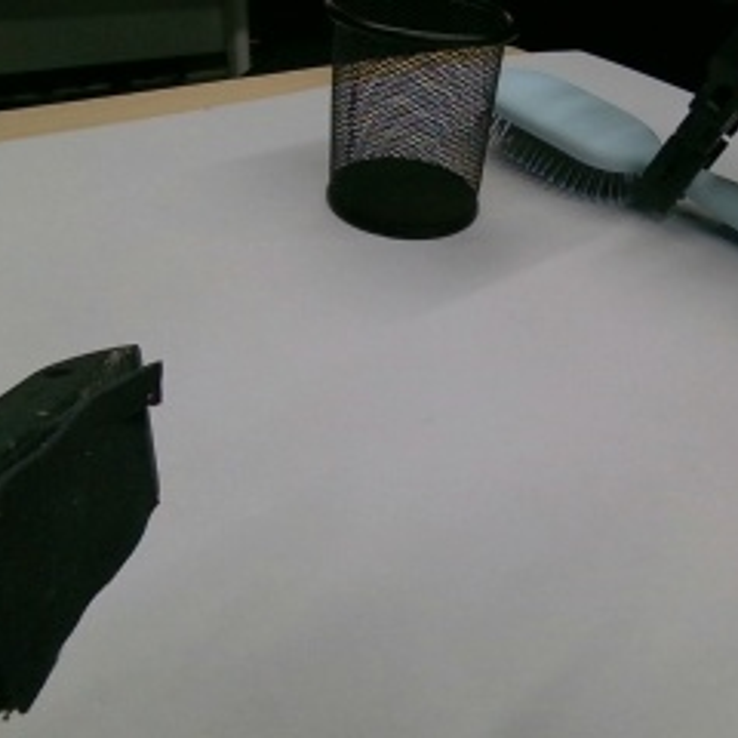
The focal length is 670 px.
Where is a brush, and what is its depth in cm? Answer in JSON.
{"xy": [567, 136], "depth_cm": 38.0}
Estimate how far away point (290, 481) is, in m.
0.217
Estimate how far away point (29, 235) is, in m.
0.302
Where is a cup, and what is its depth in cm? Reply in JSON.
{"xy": [416, 47], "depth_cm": 27.8}
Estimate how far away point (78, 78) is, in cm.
180.8
